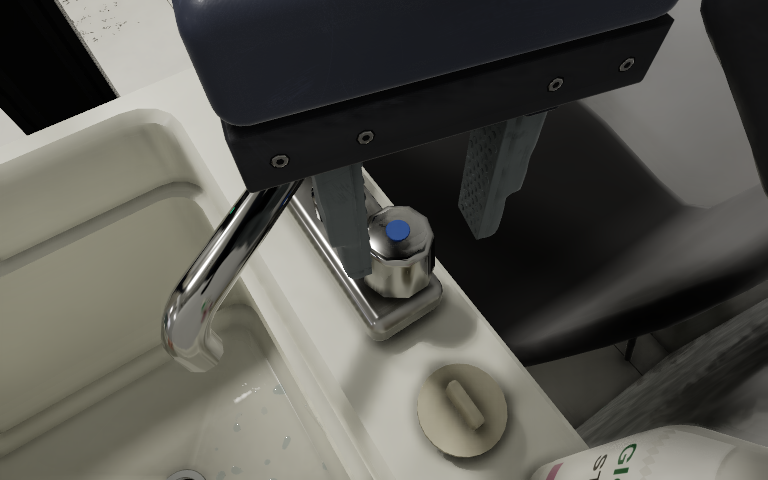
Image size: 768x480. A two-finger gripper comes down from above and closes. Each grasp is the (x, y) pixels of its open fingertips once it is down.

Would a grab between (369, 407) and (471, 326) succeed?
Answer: No

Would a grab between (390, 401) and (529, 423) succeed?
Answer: Yes

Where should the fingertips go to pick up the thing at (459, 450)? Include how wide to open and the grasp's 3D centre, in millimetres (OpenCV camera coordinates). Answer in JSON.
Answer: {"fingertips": [[407, 372], [517, 454]], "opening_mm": 68, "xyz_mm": [40, 90, 255]}

